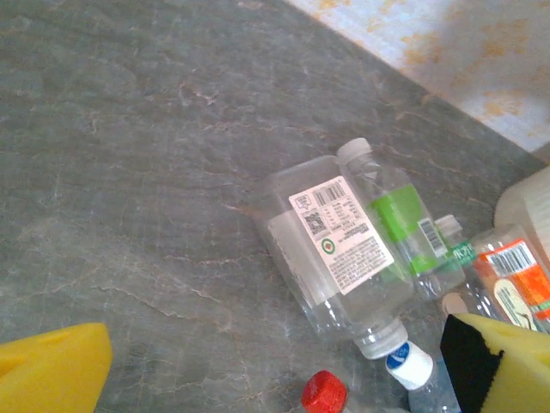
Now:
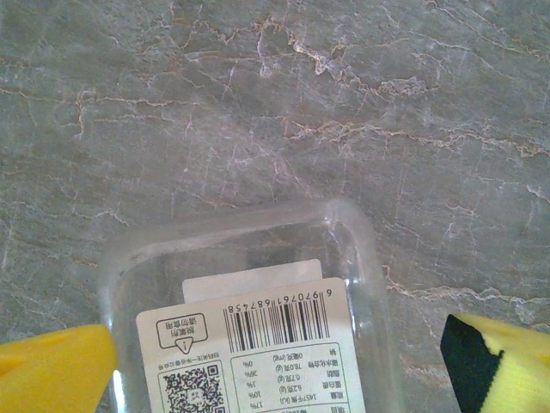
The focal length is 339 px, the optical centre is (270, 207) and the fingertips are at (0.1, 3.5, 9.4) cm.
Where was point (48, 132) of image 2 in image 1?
[76, 131]
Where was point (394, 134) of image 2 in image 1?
[247, 126]
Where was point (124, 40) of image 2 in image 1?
[112, 91]
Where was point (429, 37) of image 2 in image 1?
[252, 90]
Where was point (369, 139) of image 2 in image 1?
[238, 128]
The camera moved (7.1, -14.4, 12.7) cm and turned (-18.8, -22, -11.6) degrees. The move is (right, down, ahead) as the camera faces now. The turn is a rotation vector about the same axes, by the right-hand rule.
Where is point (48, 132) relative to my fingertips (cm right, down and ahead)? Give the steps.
Match in image 1: (76, 131)
Lens distortion: small
Without the rotation = (76, 131) rotated by (18.8, 22, 11.6) degrees = (238, -8)
Disparity in x = 238 - 48 = 190 px
Pixels from centre = 238 - 270 = -32 px
Depth = (focal length · move right - pixels from centre · move ahead) / disparity = (339 · 7.1 - (-32) · 12.7) / 190 = (2406.9 - (-406.4)) / 190 = 2813.3 / 190 = 14.8 cm
Right of the camera = (x - centre x) · depth / focal length = (48 - 270) · 14.8 / 339 = -9.7 cm
Down from the camera = (y - centre y) · depth / focal length = (132 - 207) · 14.8 / 339 = -3.3 cm
From the fingertips = (right, down, depth) - fingertips = (-9.7, -3.3, 14.8) - (0.1, 3.5, 9.4) = (-9.8, -6.8, 5.4) cm
Between the fingers? no
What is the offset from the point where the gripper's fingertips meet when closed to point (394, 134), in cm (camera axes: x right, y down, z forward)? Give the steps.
Match in image 1: (247, 126)
Lens distortion: small
Without the rotation = (247, 126) rotated by (18.8, 22, 11.6) degrees = (423, -7)
Disparity in y = -7 - 134 = -141 px
Pixels from centre = -7 - 207 = -214 px
Depth = (focal length · move down - pixels from centre · move ahead) / disparity = (339 · (-14.4) - (-214) · 12.7) / (-141) = (-4881.6 - (-2717.8)) / (-141) = -2163.8 / (-141) = 15.3 cm
Right of the camera = (x - centre x) · depth / focal length = (394 - 270) · 15.3 / 339 = 5.6 cm
Down from the camera = (y - centre y) · depth / focal length = (134 - 207) · 15.3 / 339 = -3.3 cm
From the fingertips = (right, down, depth) - fingertips = (5.6, -3.3, 15.3) - (0.1, 3.5, 9.4) = (5.5, -6.8, 5.9) cm
Between the fingers? no
